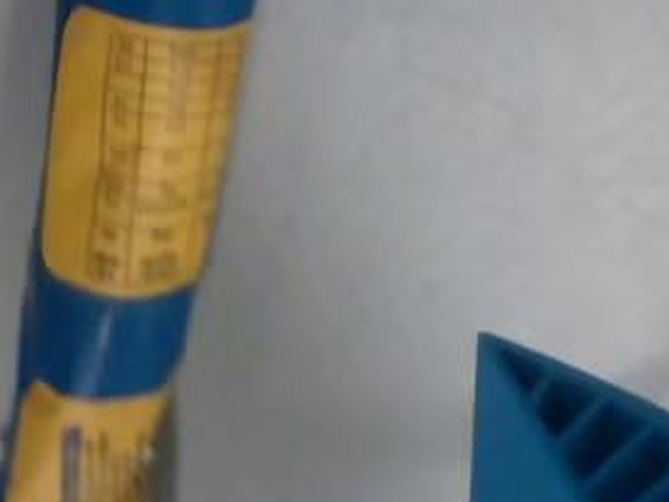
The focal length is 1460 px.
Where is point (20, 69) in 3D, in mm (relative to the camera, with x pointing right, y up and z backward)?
(-60, 35, -278)

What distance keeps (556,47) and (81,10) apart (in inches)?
3.73

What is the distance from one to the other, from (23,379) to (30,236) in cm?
3.1

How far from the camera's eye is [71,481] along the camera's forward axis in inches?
10.85

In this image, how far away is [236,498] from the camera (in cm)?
32.0

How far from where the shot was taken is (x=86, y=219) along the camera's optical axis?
25.6 cm

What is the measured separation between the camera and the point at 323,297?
30.5 cm

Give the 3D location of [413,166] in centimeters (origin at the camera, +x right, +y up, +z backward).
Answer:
(1.5, 1.7, -29.6)

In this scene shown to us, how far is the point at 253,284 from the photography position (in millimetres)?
302

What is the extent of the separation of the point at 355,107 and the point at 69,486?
0.303 feet

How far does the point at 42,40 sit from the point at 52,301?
1.99 inches

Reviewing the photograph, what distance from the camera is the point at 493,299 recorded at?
0.309 m

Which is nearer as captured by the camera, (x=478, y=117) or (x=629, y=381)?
(x=478, y=117)

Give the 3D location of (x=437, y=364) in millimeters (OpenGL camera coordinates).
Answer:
(22, -24, -314)

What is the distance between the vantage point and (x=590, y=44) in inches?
11.46

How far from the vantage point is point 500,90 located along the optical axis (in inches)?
11.52

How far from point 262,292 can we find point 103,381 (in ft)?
0.157

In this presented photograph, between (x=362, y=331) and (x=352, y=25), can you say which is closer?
(x=352, y=25)

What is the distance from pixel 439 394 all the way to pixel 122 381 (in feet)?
0.259

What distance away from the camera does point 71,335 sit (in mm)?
264

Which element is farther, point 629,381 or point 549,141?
point 629,381
